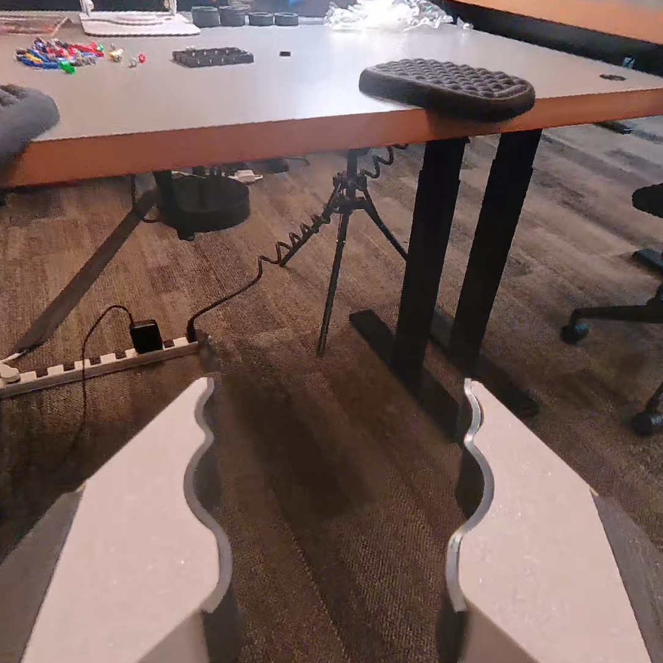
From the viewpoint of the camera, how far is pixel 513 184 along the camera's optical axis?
1129 mm

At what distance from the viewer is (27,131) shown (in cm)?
42.4

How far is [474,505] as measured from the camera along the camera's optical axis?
96 mm

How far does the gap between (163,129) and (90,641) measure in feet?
1.52

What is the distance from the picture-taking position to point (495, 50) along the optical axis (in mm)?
852

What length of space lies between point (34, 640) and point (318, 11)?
1224 millimetres

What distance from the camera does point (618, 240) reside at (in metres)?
2.09

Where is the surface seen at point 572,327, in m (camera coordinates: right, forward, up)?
(0.717, 1.467, -0.008)

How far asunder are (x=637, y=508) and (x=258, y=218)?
1.71 meters

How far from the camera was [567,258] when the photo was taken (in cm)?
195.5

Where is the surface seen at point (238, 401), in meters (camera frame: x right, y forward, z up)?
(-0.232, 1.238, -0.194)

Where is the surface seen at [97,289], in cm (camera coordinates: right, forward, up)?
(-75.1, 166.1, 10.6)

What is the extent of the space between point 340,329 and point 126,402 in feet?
2.10

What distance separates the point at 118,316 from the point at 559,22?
1.28 m

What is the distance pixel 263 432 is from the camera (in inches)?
45.29

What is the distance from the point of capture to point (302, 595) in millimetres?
813

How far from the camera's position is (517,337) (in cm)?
150.9
